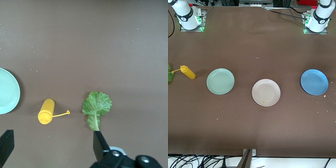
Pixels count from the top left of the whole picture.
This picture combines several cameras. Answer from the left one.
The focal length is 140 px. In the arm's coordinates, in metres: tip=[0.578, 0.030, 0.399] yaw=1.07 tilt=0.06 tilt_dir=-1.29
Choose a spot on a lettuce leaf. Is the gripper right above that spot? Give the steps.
Lettuce leaf: pixel (96, 106)
Going straight down, the gripper lands at: (64, 83)
Offset right in the picture ≈ 0.132 m
Offset up in the picture ≈ -0.094 m
Picture right, in the arm's axes = (cos(yaw), sin(yaw)) = (cos(1.07), sin(1.07)) = (0.480, 0.877)
Picture up, in the arm's axes = (-sin(yaw), cos(yaw)) = (-0.877, 0.480)
Move = offset right × picture right + offset up × picture up = 0.132 × (0.480, 0.877) + (-0.094) × (-0.877, 0.480) = (0.146, 0.071) m
Target = tip + move = (0.578, 0.030) + (0.146, 0.071) = (0.724, 0.101) m
Distance to move = √(0.146² + 0.071²) = 0.162 m
Lined up (within 0.02 m)? 0.162 ≥ 0.02, so no
